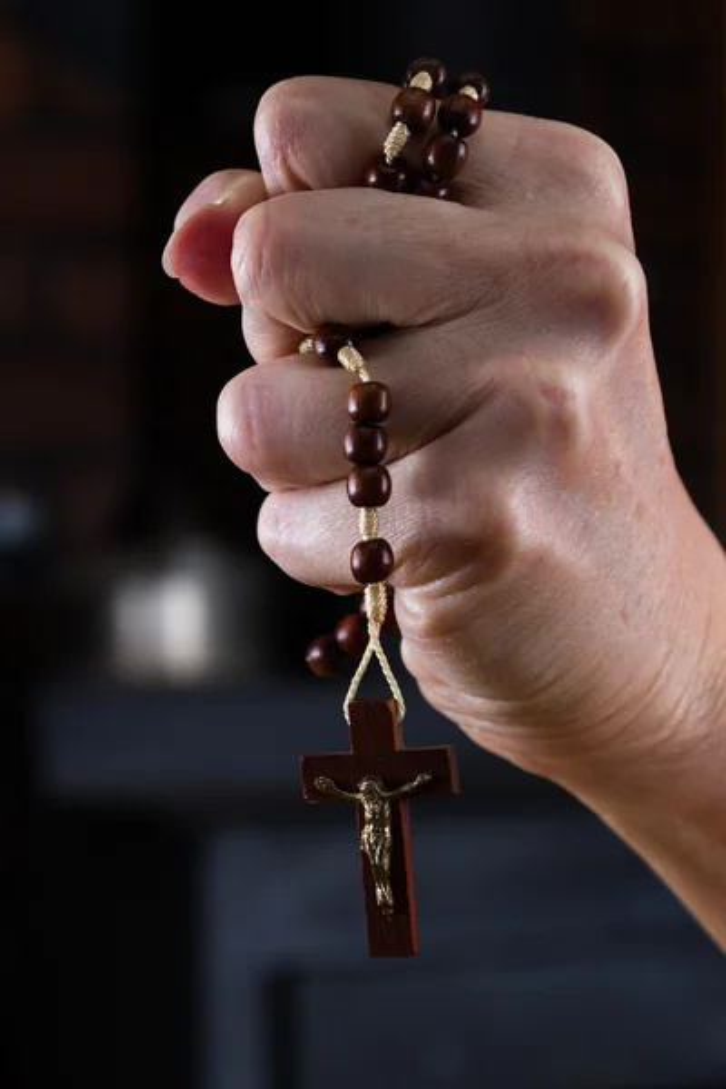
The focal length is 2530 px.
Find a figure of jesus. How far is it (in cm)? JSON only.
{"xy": [376, 824], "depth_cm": 44.7}
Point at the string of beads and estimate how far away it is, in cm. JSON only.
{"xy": [376, 396], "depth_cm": 40.6}
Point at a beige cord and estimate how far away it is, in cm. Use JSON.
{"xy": [371, 590], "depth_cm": 43.4}
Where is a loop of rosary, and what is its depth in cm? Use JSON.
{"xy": [372, 552], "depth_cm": 41.8}
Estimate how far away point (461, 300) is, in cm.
41.8
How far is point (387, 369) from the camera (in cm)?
41.9
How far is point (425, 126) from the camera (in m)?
0.415
